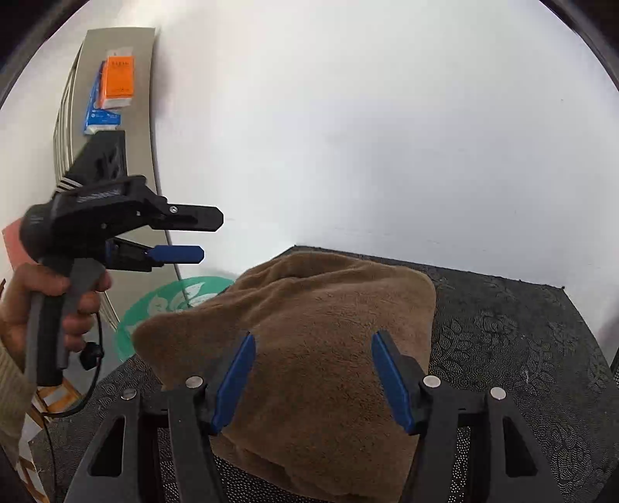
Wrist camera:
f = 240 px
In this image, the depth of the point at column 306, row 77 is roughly 41.6 cm.
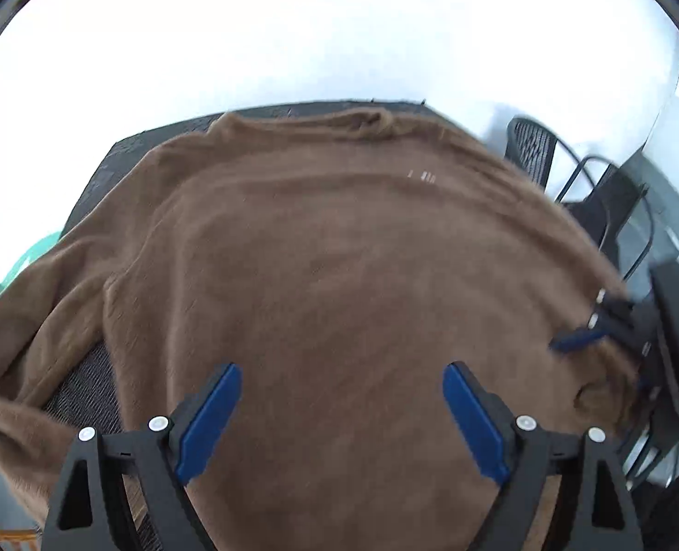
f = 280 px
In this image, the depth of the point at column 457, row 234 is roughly 25.7 cm.
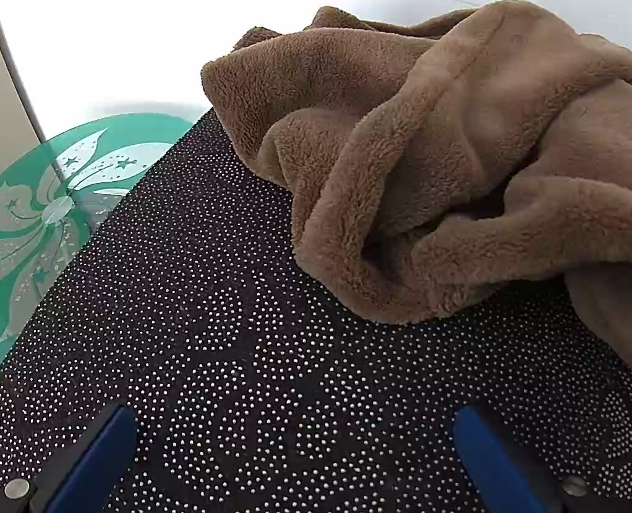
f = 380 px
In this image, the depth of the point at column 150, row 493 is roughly 10.1 cm.
